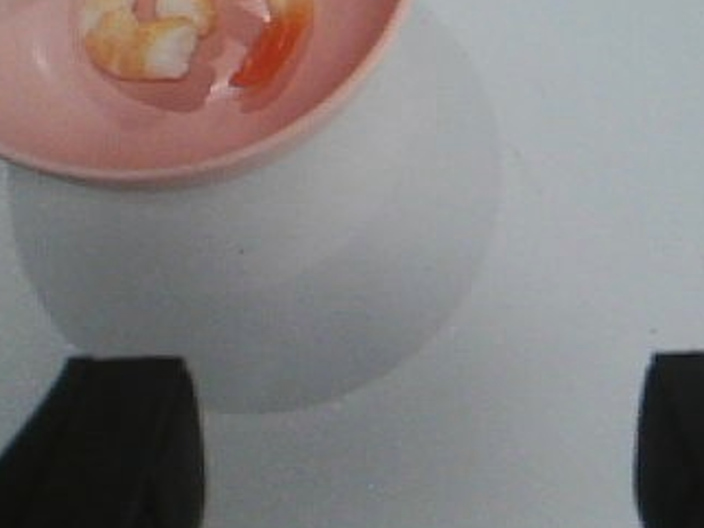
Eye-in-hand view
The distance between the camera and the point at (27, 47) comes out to 29.7 centimetres.
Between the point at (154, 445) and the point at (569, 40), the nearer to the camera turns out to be the point at (154, 445).
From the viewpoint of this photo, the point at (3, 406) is 29.3 centimetres away.
